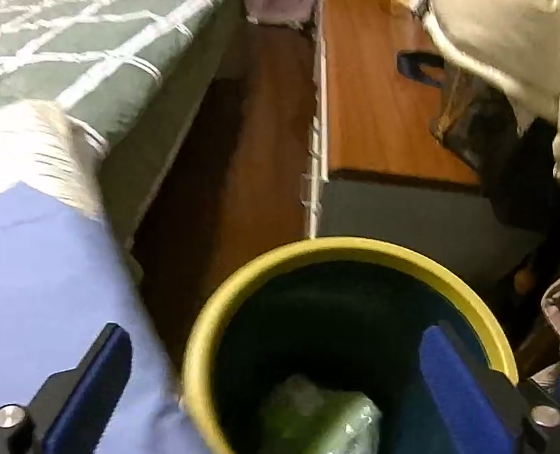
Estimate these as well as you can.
Question: How far does pixel (32, 369) lie from the point of view of this shot? Round it. Answer in a sentence.
Answer: The depth is 0.19m.

Question: I want to know how far pixel (32, 369) is from pixel (227, 160). Round it. Tell me briefly.
Answer: About 1.56m apart.

Question: whether pixel (227, 160) is farther from the viewer than pixel (252, 20)
Answer: no

Question: Pixel (296, 350) — depth? Round it. Tell me briefly.
Answer: About 0.39m from the camera.

Question: Depth estimate for pixel (467, 166), please. Round it. Tell me briefly.
Answer: Estimated at 0.64m.

Question: Is pixel (92, 37) nearer the camera than pixel (289, 52), or is it the reverse? Answer in a sentence.
Answer: Pixel (92, 37) is closer to the camera.

